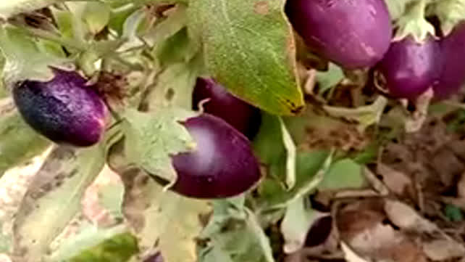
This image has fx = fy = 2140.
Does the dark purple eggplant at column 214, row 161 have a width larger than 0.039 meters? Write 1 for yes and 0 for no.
1
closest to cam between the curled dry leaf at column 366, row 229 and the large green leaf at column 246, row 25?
The large green leaf
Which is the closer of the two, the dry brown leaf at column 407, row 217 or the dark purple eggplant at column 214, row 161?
The dark purple eggplant
